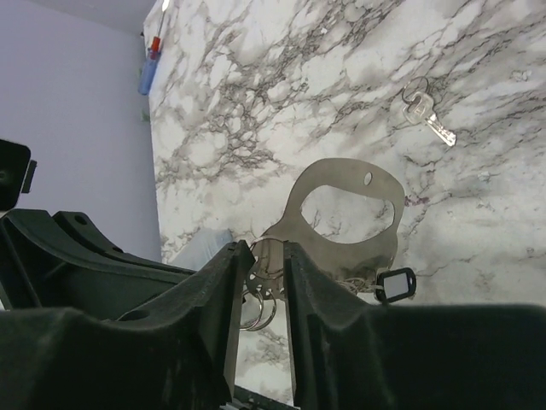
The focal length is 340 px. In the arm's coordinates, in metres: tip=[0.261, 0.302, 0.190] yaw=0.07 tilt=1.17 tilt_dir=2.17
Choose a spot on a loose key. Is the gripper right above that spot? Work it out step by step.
Loose key: at (424, 113)
Spot straight below the gripper: (264, 251)
Gap right in the image ≈ -0.005 m (as if seen from straight overhead; perspective puts the point's pixel right of the landing spot)
Gap up in the image ≈ 0.099 m
Image right, in the arm's axes = (cos(yaw), sin(yaw)) = (cos(0.07), sin(0.07)) = (0.998, 0.070)
Image up, in the arm's axes = (-sin(yaw), cos(yaw)) = (-0.070, 0.998)
Move = gap right * image right + gap up * image up = -0.005 * (0.998, 0.070) + 0.099 * (-0.070, 0.998) = (-0.012, 0.098) m
Target = tip + move = (0.261, 0.302) + (-0.012, 0.098) = (0.249, 0.400) m
Length of the move = sqrt((-0.012)^2 + 0.098^2) = 0.099 m
Lined up (within 0.02 m)? 0.099 >= 0.02, so no
